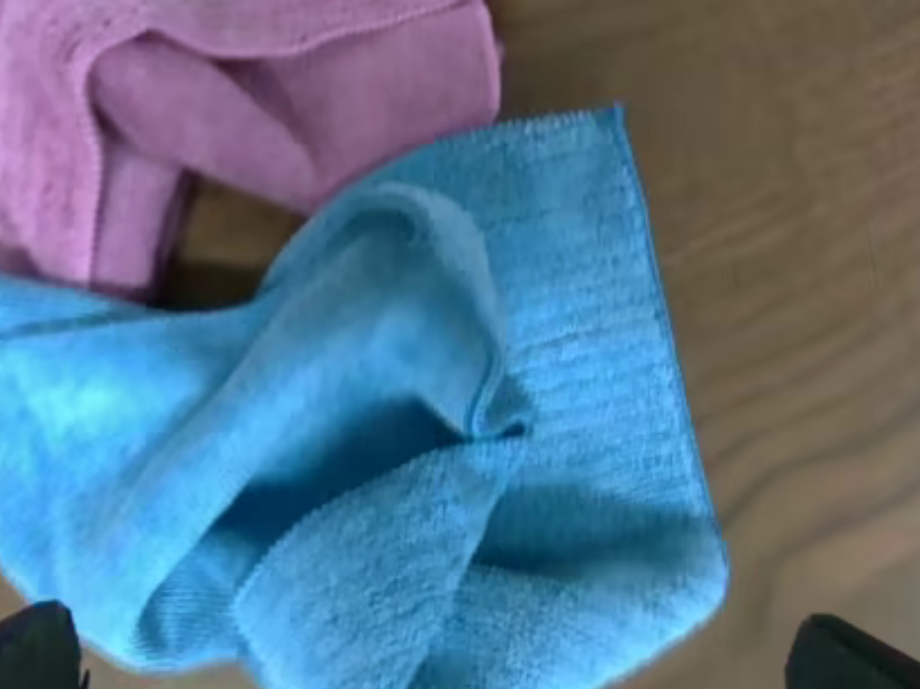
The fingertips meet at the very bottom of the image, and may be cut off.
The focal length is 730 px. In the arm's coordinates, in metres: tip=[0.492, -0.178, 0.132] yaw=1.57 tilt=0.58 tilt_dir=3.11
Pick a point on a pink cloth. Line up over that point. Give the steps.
Pink cloth: at (165, 113)
Spot straight below the gripper: (422, 594)
Gap right in the picture ≈ -0.072 m
Gap up in the picture ≈ 0.129 m
Picture right, in the arm's axes = (cos(yaw), sin(yaw)) = (cos(1.57), sin(1.57)) = (0.001, 1.000)
Picture up, in the arm's axes = (-sin(yaw), cos(yaw)) = (-1.000, 0.001)
Move = gap right × picture right + gap up × picture up = -0.072 × (0.001, 1.000) + 0.129 × (-1.000, 0.001) = (-0.129, -0.072) m
Target = tip + move = (0.492, -0.178) + (-0.129, -0.072) = (0.363, -0.250) m
Length of the move = √((-0.129)² + (-0.072)²) = 0.148 m
Lined up to begin with (within 0.02 m)? 0.148 ≥ 0.02, so no
